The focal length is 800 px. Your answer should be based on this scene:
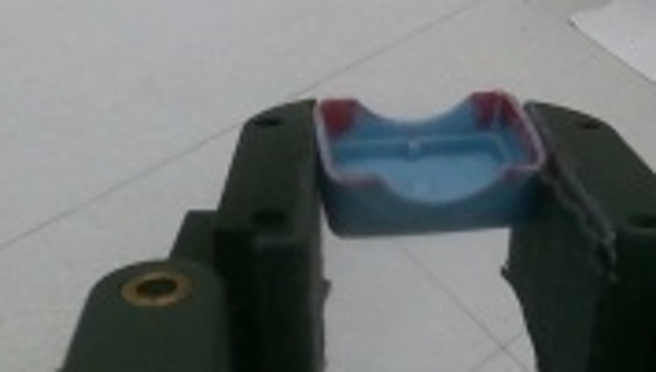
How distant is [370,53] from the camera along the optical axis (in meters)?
0.24

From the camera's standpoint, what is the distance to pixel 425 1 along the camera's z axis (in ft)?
0.83

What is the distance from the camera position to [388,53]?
23.8 cm

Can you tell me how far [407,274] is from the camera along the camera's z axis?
18.7 centimetres

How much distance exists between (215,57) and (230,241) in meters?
0.16

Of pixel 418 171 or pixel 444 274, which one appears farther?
pixel 444 274

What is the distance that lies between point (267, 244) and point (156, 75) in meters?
0.16

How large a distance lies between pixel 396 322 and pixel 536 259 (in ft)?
0.29

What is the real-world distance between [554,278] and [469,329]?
92 mm

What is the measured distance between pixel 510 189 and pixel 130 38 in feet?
0.59

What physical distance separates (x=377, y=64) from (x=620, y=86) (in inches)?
2.76

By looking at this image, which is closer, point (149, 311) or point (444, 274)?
point (149, 311)

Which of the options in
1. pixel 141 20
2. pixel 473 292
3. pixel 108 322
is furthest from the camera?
pixel 141 20

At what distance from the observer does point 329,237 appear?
19.4 cm

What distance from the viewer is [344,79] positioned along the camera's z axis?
230 mm

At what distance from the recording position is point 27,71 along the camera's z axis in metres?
0.23

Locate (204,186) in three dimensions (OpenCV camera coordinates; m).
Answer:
(-0.031, 0.000, 0.205)

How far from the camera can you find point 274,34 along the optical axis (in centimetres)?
24.2

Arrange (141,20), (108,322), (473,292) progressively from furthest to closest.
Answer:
(141,20), (473,292), (108,322)

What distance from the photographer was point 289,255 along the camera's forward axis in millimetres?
78

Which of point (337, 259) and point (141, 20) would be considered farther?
point (141, 20)

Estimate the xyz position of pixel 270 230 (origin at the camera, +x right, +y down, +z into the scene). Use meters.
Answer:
(-0.005, 0.004, 0.079)

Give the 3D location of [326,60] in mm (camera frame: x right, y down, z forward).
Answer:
(0, -36, 235)
